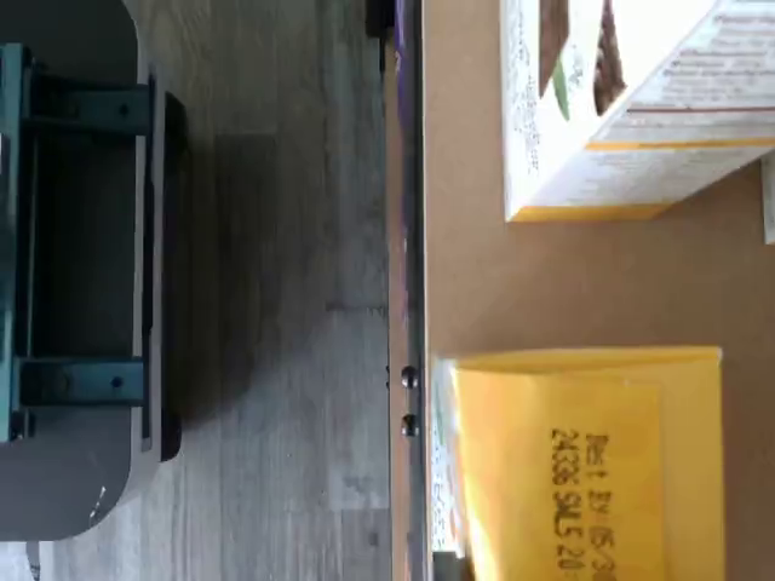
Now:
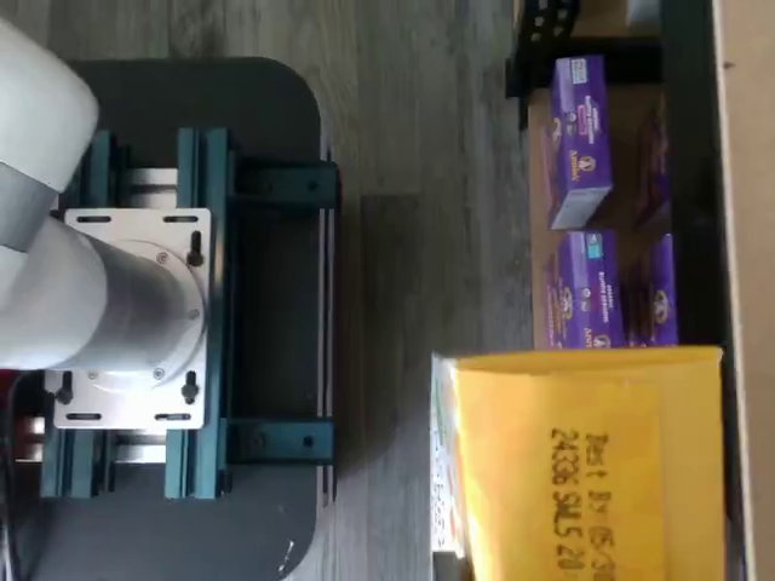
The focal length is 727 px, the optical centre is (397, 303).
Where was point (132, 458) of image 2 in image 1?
out of view
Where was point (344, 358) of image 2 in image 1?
[197, 304]
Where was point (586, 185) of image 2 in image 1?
hidden
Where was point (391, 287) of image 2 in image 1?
[247, 231]
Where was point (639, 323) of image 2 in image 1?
hidden
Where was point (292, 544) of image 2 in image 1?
[104, 489]
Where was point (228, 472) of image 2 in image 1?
[27, 414]
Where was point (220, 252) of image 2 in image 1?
[14, 178]
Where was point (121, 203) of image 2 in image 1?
out of view
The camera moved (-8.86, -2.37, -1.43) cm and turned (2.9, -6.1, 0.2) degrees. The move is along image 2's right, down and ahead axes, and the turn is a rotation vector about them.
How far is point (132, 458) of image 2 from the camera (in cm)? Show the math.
In image 1: out of view, so can't triangulate
Depth by eye ≈ 66.7 cm
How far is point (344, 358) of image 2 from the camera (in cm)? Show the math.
In image 1: (197, 304)
Lens distortion: small
Without the rotation = (197, 304) rotated by (-2.9, 6.1, -0.2) degrees = (278, 341)
Disparity in x = 278 − 344 = -66 px
Pixels from centre = 278 − 397 = -119 px
Depth = (focal length × move right − pixels from centre × move ahead) ÷ disparity = (727 × (-8.86) − (-119) × (-1.43)) ÷ (-66) = (-6441.22 − 170.17) ÷ (-66) = -6611.39 ÷ (-66) = 100.2 cm
